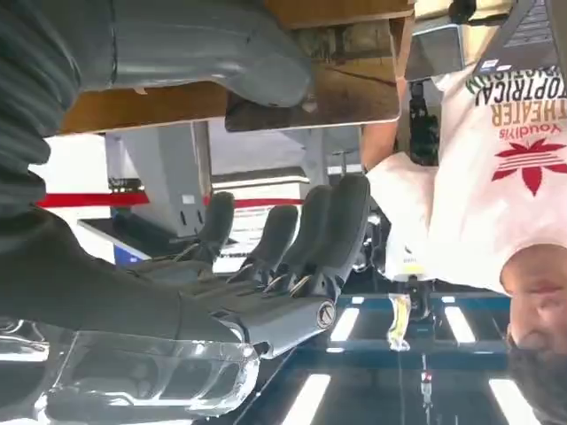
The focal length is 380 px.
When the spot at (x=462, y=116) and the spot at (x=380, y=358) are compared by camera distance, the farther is the spot at (x=380, y=358).
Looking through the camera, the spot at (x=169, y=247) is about 46.8in away.
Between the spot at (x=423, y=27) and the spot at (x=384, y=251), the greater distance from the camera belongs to the spot at (x=384, y=251).
